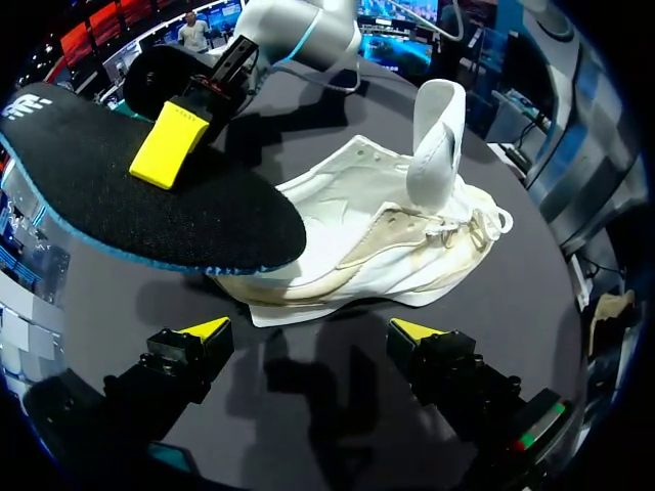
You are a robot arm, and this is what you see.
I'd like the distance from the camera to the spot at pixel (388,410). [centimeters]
14.5 cm

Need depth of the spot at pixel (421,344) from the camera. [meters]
0.074 m

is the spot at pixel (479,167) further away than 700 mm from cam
no

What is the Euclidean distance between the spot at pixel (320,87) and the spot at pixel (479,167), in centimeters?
40.1 cm

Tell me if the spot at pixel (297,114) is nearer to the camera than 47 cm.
yes

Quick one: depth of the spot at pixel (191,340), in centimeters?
6.3 cm

